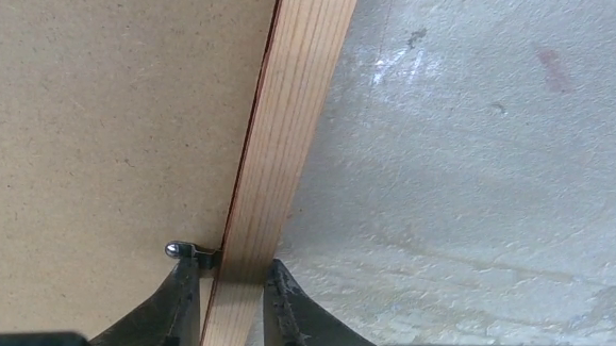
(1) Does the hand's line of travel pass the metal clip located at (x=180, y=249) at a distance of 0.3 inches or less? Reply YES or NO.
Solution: NO
